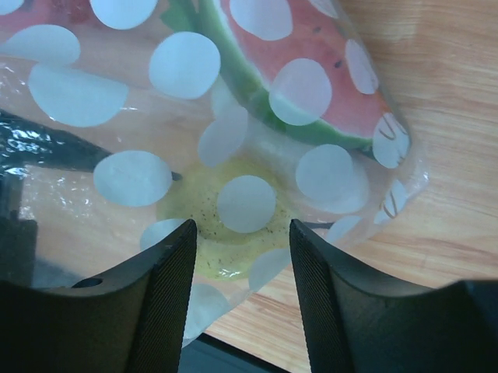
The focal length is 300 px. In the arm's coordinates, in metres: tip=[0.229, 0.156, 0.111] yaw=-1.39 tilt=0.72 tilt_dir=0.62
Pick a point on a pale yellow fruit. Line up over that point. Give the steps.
Pale yellow fruit: at (222, 234)
Spot straight below the gripper: (243, 226)
Offset right in the image ≈ -0.006 m
Offset up in the image ≈ -0.001 m
Image right, in the arm's axes = (cos(yaw), sin(yaw)) = (cos(-1.39), sin(-1.39)) = (0.180, -0.984)
Image up, in the arm's axes = (-sin(yaw), cos(yaw)) = (0.984, 0.180)
Move = offset right × image right + offset up × image up = -0.006 × (0.180, -0.984) + (-0.001) × (0.984, 0.180) = (-0.002, 0.006) m
Goal = tip + move = (0.229, 0.156) + (-0.002, 0.006) = (0.227, 0.162) m
Distance to move = √((-0.002)² + 0.006²) = 0.006 m
Lined up already (within 0.02 m)? 0.006 < 0.02, so yes
